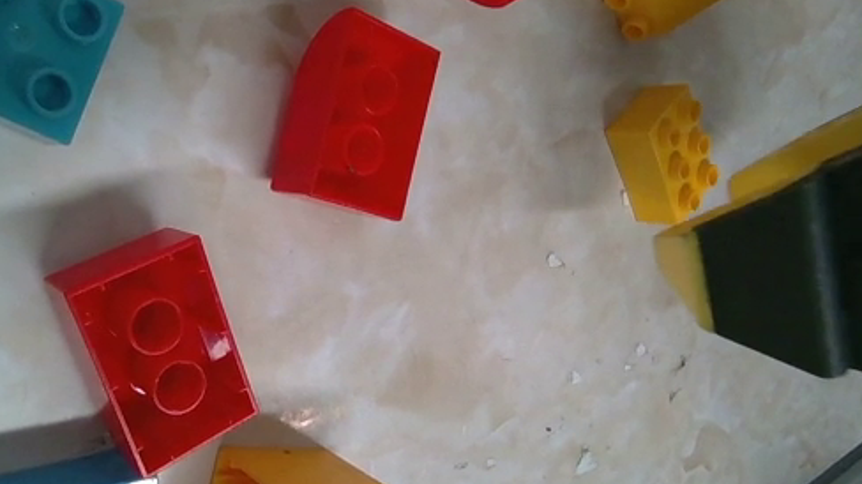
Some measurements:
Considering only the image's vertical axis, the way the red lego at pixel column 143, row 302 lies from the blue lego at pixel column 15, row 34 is down.
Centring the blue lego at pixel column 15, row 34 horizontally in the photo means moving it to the right.
